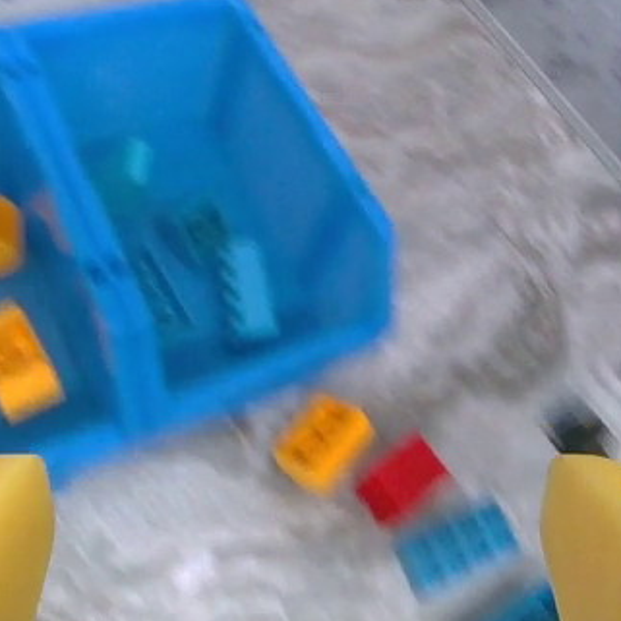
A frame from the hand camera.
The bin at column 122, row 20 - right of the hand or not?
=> no
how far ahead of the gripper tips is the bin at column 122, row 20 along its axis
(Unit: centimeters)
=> about 39.4 cm
